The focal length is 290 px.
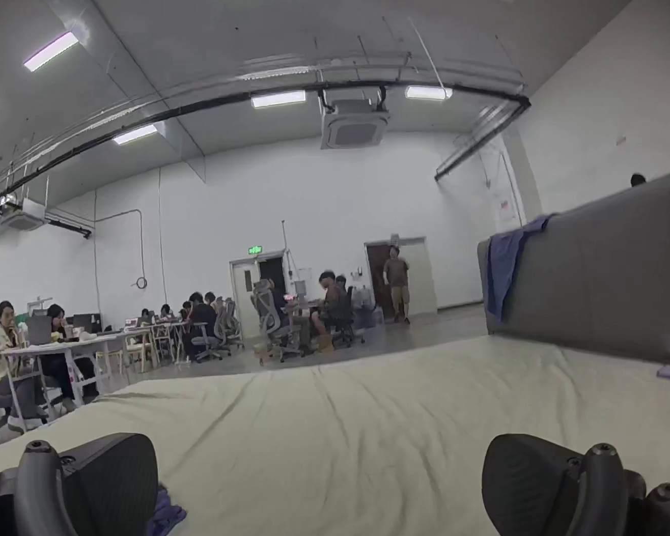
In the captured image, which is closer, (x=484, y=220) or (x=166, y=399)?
(x=166, y=399)

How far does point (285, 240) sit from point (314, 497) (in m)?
7.193

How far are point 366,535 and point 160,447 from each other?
1.883 feet

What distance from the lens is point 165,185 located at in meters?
7.249

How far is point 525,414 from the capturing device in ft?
1.692

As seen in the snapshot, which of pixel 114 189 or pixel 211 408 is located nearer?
pixel 211 408

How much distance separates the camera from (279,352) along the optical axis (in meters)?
4.256

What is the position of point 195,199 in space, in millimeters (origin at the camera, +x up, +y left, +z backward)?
(1966, 3811, -7281)

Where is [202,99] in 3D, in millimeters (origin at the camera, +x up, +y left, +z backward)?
(3552, 2629, -4950)

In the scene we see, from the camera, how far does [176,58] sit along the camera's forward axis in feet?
12.219

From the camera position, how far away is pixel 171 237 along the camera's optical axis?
7.096 metres

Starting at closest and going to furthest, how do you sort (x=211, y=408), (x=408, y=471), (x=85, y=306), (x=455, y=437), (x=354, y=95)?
1. (x=408, y=471)
2. (x=455, y=437)
3. (x=211, y=408)
4. (x=354, y=95)
5. (x=85, y=306)

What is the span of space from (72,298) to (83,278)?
0.799 meters

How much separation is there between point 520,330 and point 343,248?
252.88 inches

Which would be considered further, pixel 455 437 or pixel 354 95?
pixel 354 95

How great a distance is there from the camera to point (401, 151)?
7929 millimetres

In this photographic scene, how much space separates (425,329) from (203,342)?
399.2 centimetres

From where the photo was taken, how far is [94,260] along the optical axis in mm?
6768

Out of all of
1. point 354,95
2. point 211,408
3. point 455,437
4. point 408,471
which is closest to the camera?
point 408,471

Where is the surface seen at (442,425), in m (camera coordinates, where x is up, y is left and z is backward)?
(-0.353, -0.252, -0.571)

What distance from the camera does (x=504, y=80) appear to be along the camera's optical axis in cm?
405.4

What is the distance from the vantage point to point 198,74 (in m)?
4.271

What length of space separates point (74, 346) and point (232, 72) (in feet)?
16.709
